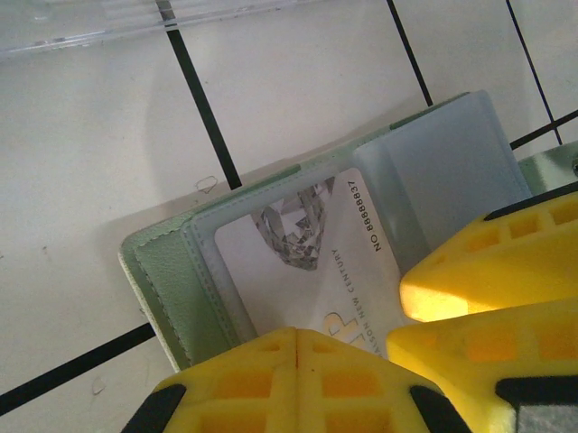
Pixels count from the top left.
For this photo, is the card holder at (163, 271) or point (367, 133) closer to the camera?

The card holder at (163, 271)

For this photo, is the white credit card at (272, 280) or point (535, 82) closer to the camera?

The white credit card at (272, 280)

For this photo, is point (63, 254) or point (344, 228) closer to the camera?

Point (63, 254)

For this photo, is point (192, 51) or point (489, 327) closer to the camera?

Point (489, 327)

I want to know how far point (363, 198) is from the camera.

0.117 metres

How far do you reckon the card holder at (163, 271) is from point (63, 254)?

0.023 metres

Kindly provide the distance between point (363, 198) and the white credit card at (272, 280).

0.042 metres

